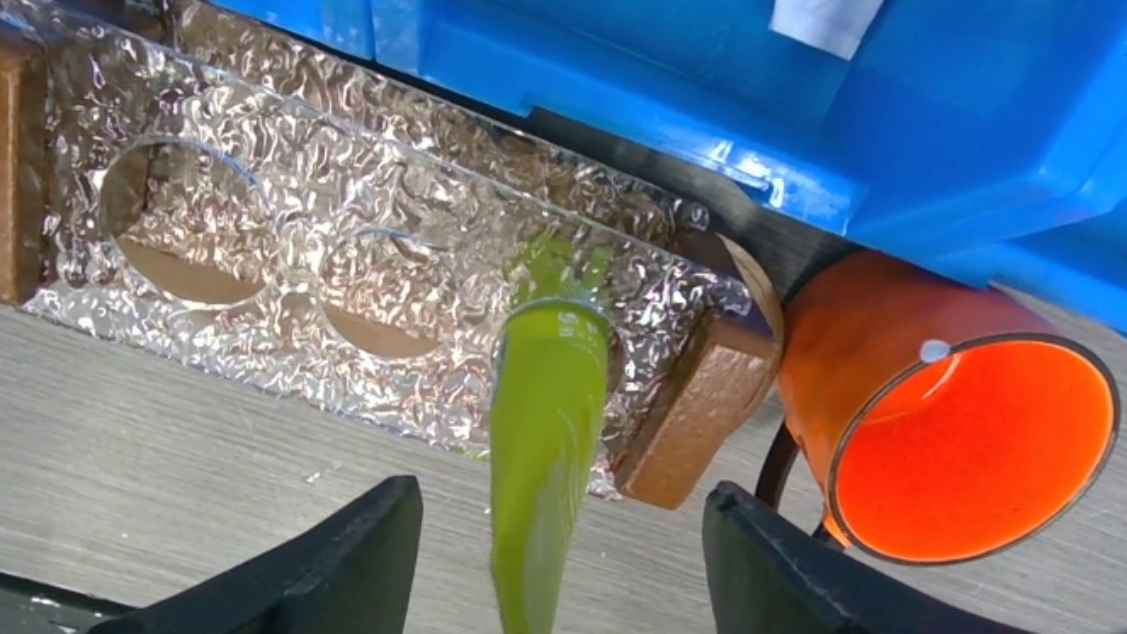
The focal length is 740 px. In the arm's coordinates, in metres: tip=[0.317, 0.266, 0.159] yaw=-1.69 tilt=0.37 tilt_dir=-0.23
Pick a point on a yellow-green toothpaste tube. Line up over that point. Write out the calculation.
Yellow-green toothpaste tube: pixel (546, 446)
Spot straight below the gripper: (555, 491)
Error right in the image ≈ -0.002 m
Error up in the image ≈ 0.012 m
Image right, in the arm's axes = (cos(yaw), sin(yaw)) = (cos(-1.69), sin(-1.69)) = (-0.119, -0.993)
Image up, in the arm's axes = (-sin(yaw), cos(yaw)) = (0.993, -0.119)
Move = error right · image right + error up · image up = -0.002 · (-0.119, -0.993) + 0.012 · (0.993, -0.119) = (0.012, 0.001) m
Target = tip + move = (0.317, 0.266) + (0.012, 0.001) = (0.329, 0.267) m
Distance to move = √(0.012² + 0.001²) = 0.012 m
Lined up already (within 0.02 m)? 0.012 < 0.02, so yes
